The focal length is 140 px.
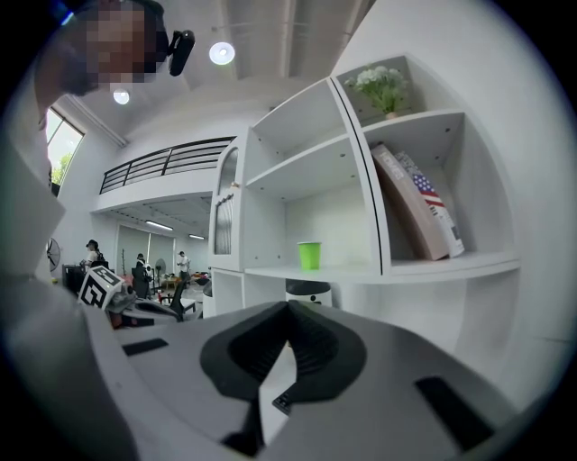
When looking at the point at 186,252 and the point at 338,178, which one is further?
the point at 186,252

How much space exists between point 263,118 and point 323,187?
0.41 meters

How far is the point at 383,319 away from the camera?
63.9 cm

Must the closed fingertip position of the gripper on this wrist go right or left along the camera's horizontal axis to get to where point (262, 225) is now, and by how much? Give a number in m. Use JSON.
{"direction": "left", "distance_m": 0.101}

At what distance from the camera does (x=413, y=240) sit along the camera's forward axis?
0.24 metres

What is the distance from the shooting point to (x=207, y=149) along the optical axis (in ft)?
7.67

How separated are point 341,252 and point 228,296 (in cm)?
60.3

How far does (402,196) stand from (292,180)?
34.6 cm

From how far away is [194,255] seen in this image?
5648 mm

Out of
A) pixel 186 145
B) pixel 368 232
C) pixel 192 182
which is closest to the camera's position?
pixel 368 232

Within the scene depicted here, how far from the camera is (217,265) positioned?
1.804ft

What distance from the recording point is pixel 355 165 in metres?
0.37

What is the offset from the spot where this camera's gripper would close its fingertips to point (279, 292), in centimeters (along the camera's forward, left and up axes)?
(46.5, 3.5, -22.1)

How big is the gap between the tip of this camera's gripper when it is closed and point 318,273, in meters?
0.23

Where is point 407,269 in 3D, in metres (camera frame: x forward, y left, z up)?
(0.183, -0.200, -0.066)

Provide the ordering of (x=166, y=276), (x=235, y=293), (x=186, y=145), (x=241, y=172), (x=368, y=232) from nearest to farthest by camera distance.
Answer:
1. (x=368, y=232)
2. (x=241, y=172)
3. (x=235, y=293)
4. (x=186, y=145)
5. (x=166, y=276)

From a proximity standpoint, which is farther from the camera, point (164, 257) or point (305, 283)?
point (164, 257)

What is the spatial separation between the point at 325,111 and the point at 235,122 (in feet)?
10.13

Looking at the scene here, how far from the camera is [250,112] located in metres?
2.51

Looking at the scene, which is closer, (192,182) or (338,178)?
(338,178)

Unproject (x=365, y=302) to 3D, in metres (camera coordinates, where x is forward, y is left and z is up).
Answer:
(0.854, -0.558, -0.533)

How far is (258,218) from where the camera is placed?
53.4 centimetres

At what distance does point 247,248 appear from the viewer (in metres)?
0.47

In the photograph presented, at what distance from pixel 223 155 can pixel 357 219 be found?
2.506ft

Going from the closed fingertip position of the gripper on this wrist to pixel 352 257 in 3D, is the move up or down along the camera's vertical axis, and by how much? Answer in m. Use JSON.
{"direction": "down", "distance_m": 0.043}

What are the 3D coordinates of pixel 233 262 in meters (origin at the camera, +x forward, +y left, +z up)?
(0.463, 0.203, -0.116)

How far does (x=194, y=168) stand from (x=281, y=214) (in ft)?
8.99
